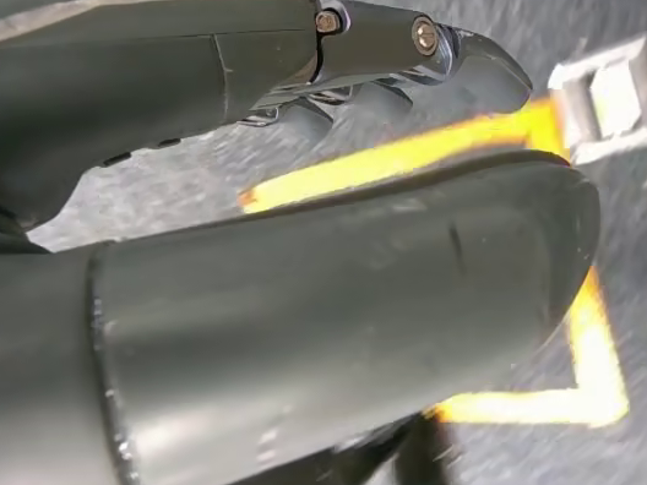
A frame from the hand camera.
Input: Which of the spot at pixel [509, 458] and the spot at pixel [639, 451] is the camera farther from?
Output: the spot at pixel [509, 458]
Input: Which is further off, the spot at pixel [618, 293] or the spot at pixel [574, 462]?
Output: the spot at pixel [574, 462]
Input: Can you tell how far the spot at pixel [531, 478] is from the camera? (Unit: cm) A rough figure will do. Don't use digits.
Output: seventy-eight centimetres
Input: distance camera the spot at pixel [615, 245]
(Unit: cm) A rough figure will do. Don't use digits.
Output: sixty-three centimetres
